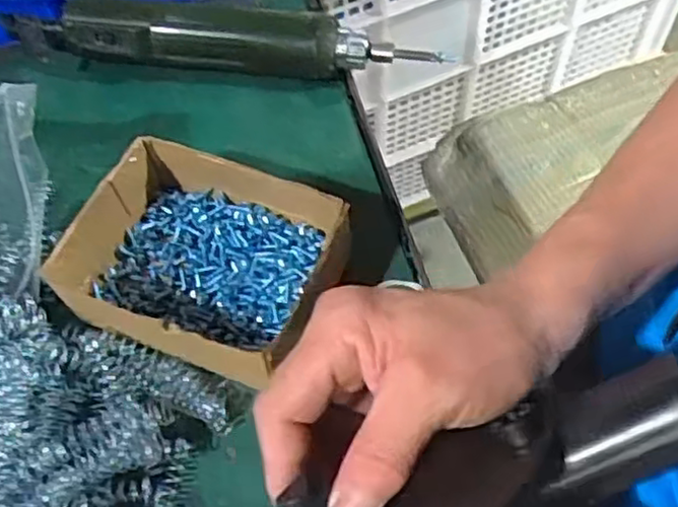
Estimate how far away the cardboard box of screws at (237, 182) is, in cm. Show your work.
Edge pixels: (94, 189), (338, 284)
Actual span ≈ 13.5 cm
Apparent span = √((338 - 94)² + (284 - 189)²) = 262 px
Focal length ≈ 720 px
Distance from the camera = focal length × actual span / apparent span = 720 × 13.5 / 262 = 37.1 cm
